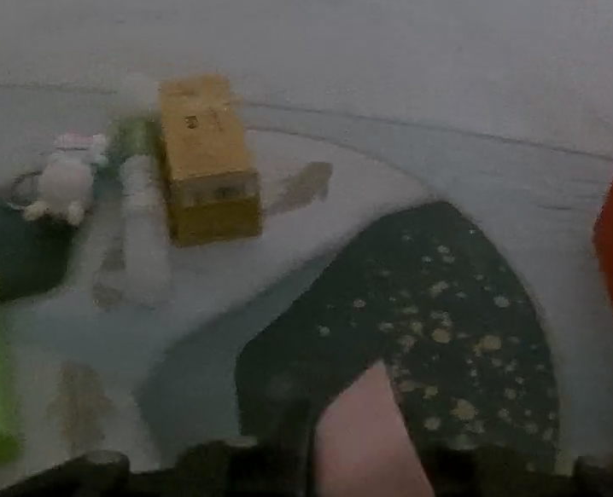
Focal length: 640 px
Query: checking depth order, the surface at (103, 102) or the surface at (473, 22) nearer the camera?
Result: the surface at (103, 102)
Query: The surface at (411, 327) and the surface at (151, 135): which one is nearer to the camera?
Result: the surface at (411, 327)
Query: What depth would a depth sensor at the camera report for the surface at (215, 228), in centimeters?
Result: 22.0 centimeters
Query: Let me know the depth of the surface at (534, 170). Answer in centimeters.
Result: 26.3 centimeters
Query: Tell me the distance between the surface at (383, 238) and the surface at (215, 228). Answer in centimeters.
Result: 6.0 centimeters
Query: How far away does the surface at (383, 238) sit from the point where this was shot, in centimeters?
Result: 22.7 centimeters
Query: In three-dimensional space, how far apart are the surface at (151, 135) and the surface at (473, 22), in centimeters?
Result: 23.1 centimeters
